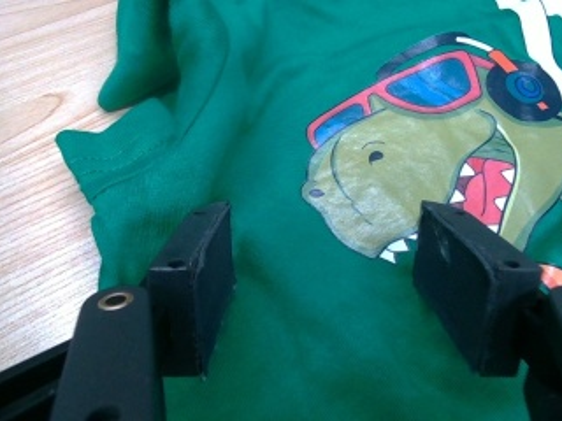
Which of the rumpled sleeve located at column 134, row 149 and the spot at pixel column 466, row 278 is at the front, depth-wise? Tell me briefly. Should be the spot at pixel column 466, row 278.
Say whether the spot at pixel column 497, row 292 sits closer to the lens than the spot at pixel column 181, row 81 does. Yes
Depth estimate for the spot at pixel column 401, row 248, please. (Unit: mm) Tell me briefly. Looks like 96 mm.
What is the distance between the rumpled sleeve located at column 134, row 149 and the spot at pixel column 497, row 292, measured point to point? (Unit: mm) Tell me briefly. I get 101 mm.
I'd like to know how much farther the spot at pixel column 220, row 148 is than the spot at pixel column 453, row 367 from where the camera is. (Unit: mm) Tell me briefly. Around 32 mm deeper.
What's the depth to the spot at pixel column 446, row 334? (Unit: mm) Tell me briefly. Roughly 84 mm from the viewpoint.
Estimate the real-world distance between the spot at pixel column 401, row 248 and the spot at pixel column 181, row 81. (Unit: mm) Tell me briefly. Somewhere around 95 mm.
